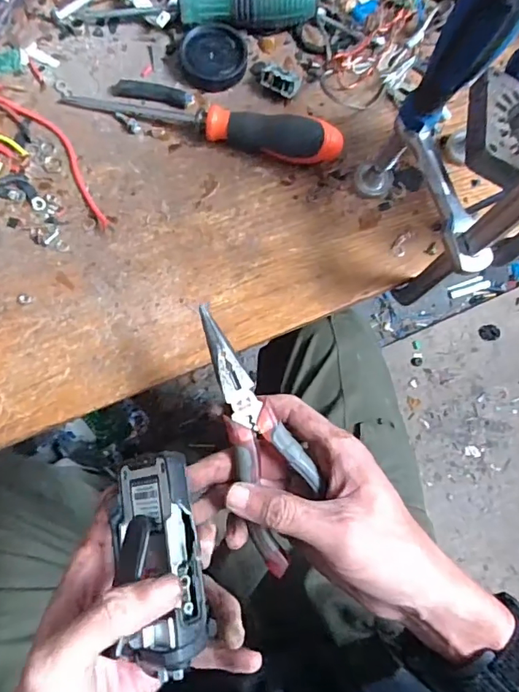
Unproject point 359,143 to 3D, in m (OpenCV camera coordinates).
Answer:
(0.080, -0.162, 0.392)

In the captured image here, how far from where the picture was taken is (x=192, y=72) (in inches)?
15.05

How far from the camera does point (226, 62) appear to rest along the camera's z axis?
38.9 cm

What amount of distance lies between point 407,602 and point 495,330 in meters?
0.962

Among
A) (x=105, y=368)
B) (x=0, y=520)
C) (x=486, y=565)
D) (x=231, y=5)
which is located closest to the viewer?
(x=105, y=368)

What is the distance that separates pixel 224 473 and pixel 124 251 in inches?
7.21

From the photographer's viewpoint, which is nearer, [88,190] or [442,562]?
[442,562]

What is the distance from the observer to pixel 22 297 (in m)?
0.354

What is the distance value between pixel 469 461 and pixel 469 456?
12mm

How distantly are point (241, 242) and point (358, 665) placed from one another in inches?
14.31

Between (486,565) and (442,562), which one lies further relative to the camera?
(486,565)

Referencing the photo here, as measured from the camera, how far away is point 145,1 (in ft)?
1.282

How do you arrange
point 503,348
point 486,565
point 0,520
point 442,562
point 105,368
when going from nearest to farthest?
point 442,562 → point 105,368 → point 0,520 → point 486,565 → point 503,348

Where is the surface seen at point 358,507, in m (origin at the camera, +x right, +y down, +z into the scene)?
(0.053, 0.087, 0.262)

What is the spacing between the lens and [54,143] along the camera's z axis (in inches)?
14.86

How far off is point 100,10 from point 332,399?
40.6 centimetres

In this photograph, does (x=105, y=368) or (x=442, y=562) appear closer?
(x=442, y=562)

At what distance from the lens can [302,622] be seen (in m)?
0.449

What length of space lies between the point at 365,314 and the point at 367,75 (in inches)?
30.07

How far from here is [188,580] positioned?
242mm

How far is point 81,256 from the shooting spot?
36.3 centimetres

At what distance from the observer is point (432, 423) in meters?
1.044

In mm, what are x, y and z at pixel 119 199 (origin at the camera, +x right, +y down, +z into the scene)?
(-107, -112, 373)
